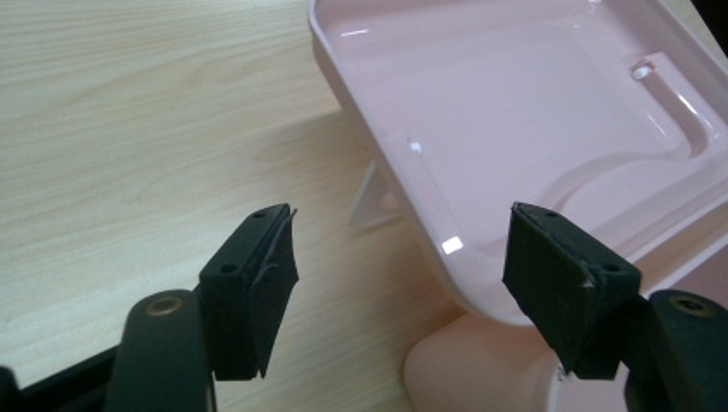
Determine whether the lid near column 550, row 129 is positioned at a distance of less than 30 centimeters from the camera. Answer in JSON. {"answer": true}
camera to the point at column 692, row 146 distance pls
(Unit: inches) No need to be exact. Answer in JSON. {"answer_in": 8}
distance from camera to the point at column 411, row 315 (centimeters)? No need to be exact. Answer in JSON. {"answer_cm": 24}
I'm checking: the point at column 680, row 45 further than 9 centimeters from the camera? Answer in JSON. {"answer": true}
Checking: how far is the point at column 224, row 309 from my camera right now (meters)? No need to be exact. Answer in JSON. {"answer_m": 0.07}
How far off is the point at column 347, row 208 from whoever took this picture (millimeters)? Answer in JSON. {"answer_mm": 242}
